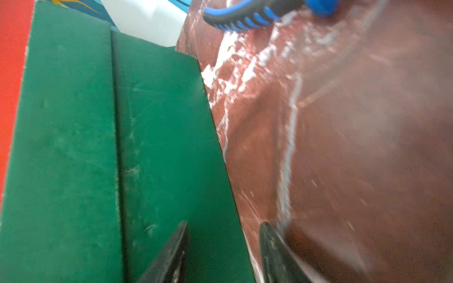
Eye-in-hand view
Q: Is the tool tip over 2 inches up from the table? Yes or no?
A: no
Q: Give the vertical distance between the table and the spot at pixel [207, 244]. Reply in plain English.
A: Its height is 1.4 inches.
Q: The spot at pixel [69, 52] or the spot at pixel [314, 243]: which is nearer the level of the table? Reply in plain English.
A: The spot at pixel [314, 243] is lower.
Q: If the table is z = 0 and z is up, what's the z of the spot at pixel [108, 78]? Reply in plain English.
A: It's 3.2 inches up.
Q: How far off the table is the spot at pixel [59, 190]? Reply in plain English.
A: Its height is 4.0 inches.
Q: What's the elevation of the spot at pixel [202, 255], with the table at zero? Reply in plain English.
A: It's 1.6 inches up.
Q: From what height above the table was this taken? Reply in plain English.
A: It's 3.4 inches up.
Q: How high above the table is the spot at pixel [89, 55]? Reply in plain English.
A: It's 3.6 inches up.
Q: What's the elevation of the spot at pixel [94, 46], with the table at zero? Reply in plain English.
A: It's 3.5 inches up.
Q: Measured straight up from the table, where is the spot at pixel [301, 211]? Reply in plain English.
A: Its height is 0.0 inches.
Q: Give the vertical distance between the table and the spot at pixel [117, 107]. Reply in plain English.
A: Its height is 3.1 inches.
